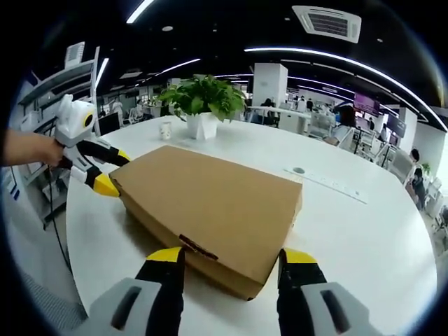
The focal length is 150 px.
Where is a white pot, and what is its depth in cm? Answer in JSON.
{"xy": [203, 124], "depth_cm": 60.9}
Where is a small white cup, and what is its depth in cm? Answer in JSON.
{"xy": [165, 126], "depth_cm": 63.2}
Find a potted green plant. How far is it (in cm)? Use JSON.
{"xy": [206, 98], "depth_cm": 53.9}
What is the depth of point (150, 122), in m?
1.187
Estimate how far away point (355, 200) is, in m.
0.301
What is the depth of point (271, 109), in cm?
311.3
